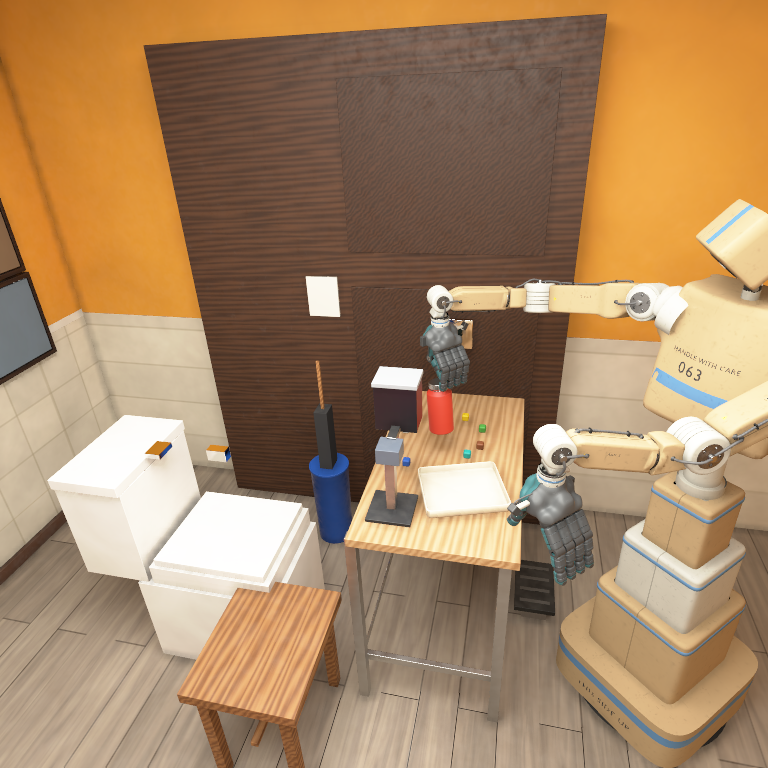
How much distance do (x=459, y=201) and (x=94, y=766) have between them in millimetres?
2344

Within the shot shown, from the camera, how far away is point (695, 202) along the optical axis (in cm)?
207.3

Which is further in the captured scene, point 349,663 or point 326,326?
point 326,326

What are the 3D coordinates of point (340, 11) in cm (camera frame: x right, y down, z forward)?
(-15.9, -135.8, 203.8)

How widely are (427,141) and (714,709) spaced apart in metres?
2.112

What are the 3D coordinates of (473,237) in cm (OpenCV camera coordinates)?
(34.6, -56.7, 216.2)

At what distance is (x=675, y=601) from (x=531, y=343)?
1.076 meters

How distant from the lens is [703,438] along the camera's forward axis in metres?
1.158

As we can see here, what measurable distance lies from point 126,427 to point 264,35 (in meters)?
1.589

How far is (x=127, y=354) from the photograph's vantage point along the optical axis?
3037mm

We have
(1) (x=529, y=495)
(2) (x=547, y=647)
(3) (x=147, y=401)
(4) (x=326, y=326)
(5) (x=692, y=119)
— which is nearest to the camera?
(1) (x=529, y=495)

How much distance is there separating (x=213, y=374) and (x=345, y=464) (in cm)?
92.8

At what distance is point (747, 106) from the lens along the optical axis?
6.235 feet

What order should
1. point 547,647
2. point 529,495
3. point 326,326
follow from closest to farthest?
point 529,495, point 547,647, point 326,326

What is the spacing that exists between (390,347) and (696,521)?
1.358m

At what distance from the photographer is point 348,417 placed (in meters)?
2.718

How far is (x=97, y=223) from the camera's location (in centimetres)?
269.0

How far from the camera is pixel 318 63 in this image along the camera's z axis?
200.0 cm

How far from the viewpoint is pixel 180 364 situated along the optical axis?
298.8 cm

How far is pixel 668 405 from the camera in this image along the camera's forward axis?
1.496 m

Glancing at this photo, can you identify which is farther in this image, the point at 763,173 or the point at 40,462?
the point at 40,462

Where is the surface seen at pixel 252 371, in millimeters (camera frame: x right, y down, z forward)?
(-639, -61, 2716)

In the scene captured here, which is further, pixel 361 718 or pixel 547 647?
pixel 547 647
